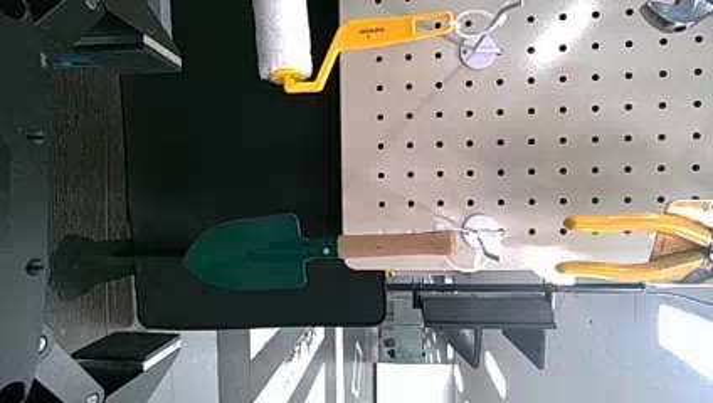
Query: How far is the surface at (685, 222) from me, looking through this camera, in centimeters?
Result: 24.6 centimeters or so.
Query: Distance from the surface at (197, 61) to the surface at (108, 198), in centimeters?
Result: It's about 17.0 centimeters.
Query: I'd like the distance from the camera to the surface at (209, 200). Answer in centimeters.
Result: 39.5 centimeters or so.
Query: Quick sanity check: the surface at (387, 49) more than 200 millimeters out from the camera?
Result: yes
